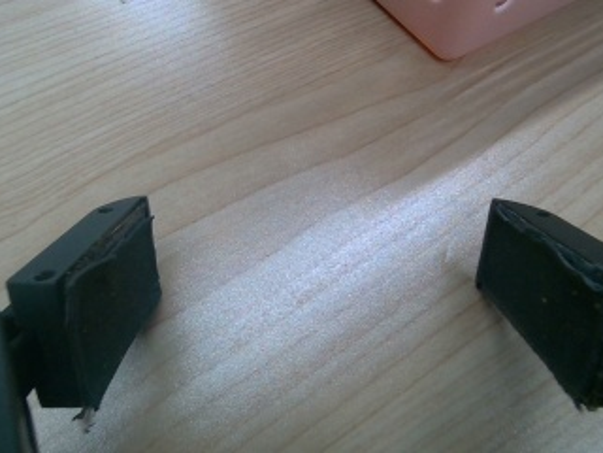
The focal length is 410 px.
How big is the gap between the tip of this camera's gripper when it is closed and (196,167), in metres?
0.042

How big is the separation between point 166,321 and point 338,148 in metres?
0.068

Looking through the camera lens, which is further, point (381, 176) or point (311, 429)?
point (381, 176)

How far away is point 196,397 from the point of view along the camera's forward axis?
0.093 meters

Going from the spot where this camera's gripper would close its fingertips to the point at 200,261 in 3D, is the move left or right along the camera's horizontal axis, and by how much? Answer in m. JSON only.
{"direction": "left", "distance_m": 0.033}

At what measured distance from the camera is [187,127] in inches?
4.81

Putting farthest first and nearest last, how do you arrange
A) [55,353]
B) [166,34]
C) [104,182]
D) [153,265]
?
[166,34] > [104,182] > [153,265] > [55,353]

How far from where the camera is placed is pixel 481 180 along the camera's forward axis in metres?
0.120

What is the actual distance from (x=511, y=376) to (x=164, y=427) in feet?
0.268

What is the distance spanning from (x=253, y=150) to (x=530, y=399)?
0.096 m

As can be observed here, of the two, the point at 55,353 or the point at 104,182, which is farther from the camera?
the point at 104,182

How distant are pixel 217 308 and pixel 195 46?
0.089 m

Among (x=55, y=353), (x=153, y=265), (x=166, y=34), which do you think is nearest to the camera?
(x=55, y=353)

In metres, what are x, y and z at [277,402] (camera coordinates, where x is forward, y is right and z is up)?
(0.093, -0.005, -0.040)

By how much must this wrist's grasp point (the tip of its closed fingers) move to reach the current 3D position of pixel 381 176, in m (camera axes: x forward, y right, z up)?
(0.007, 0.016, 0.016)

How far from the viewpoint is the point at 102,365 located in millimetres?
68

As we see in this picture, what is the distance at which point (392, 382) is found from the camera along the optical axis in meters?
0.096

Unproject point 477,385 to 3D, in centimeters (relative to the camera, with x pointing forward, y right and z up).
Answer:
(9.7, 4.2, -3.8)

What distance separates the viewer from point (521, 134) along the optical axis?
128 mm

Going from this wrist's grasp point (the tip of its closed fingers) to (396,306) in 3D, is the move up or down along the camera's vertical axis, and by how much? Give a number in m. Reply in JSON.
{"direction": "down", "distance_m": 0.018}

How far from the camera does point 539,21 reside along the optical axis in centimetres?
14.8

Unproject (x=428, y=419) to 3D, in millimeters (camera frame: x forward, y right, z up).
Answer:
(94, 29, -44)

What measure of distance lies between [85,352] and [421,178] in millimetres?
95

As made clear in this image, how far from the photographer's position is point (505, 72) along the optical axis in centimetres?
13.8

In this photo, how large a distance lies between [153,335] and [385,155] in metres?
0.080

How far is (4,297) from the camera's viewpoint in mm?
99
